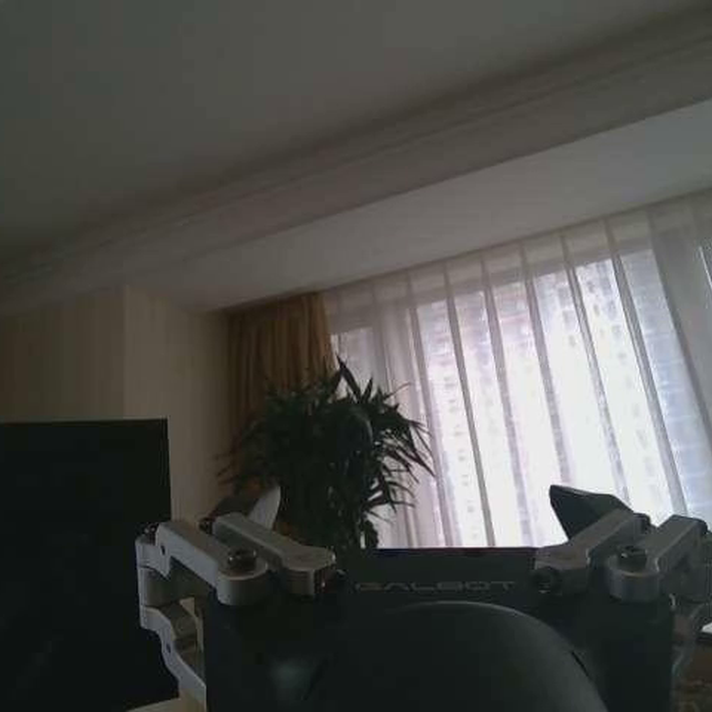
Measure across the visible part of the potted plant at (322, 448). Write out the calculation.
True size ~ 58.7 cm
Opposite edges: (264, 404), (397, 506)
Size in pixels = sqrt((397 - 264)**2 + (506 - 404)**2) = 168 px
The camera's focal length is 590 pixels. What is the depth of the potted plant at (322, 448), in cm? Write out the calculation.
Distance from the camera = focal length * true size / size in pixels = 590 * 58.7 / 168 = 206.1 cm
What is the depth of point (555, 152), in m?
1.880
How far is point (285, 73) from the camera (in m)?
1.712
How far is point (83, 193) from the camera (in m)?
2.140
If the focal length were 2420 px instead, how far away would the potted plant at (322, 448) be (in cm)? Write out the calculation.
Distance from the camera = focal length * true size / size in pixels = 2420 * 58.7 / 168 = 845.6 cm
